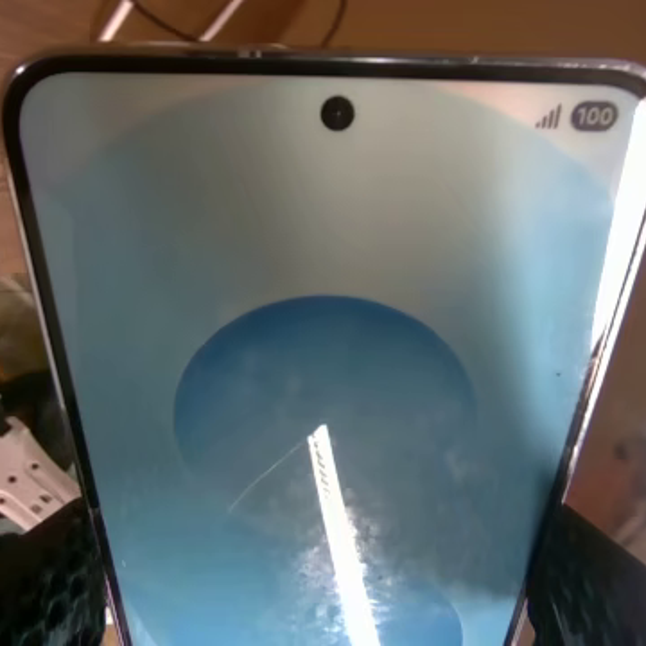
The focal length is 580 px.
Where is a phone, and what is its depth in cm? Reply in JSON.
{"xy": [338, 230], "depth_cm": 6.4}
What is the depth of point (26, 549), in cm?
7.2
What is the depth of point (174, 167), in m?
0.061
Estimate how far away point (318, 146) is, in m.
0.060
